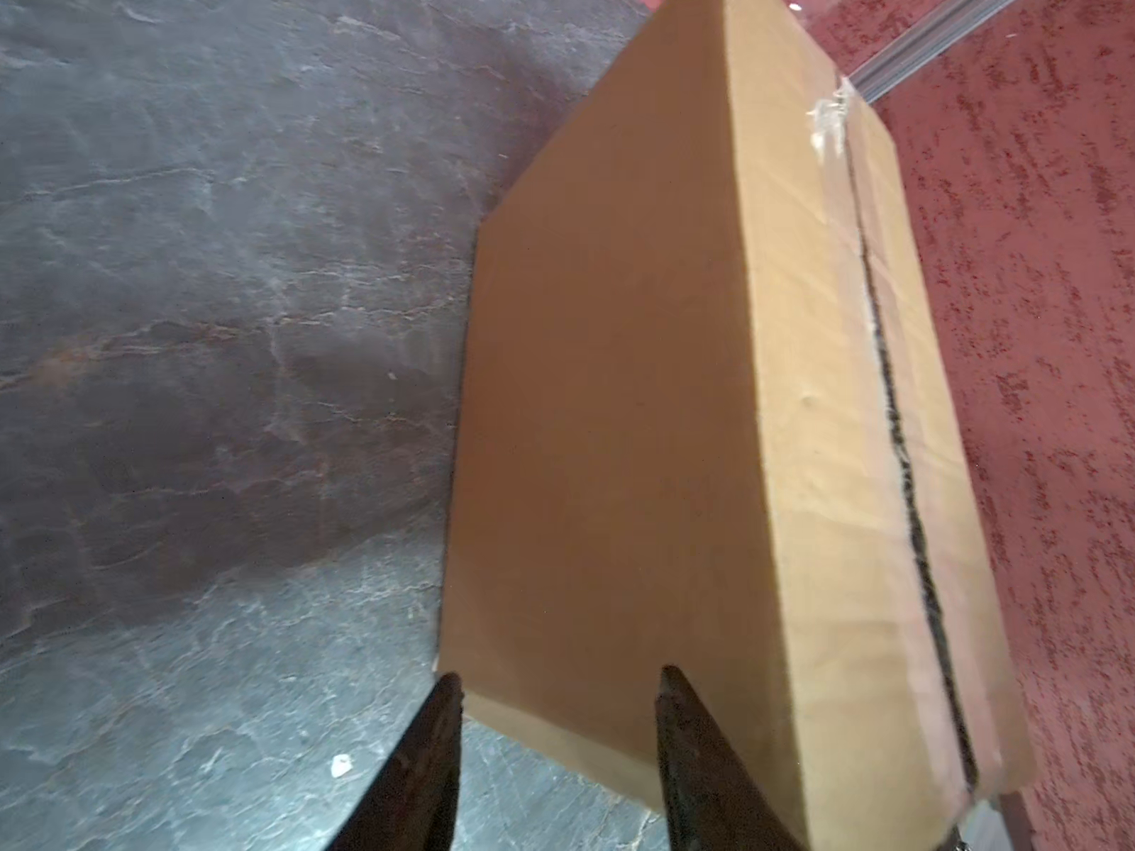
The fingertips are thirteen centimetres off the floor.
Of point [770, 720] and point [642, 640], point [770, 720] is higher.
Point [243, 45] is zero centimetres above the floor.
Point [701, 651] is fourteen centimetres above the floor.
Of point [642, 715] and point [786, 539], point [642, 715] is lower.
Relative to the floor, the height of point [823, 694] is sixteen centimetres.
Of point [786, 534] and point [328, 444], point [786, 534] is higher.
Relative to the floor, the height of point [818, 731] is sixteen centimetres.
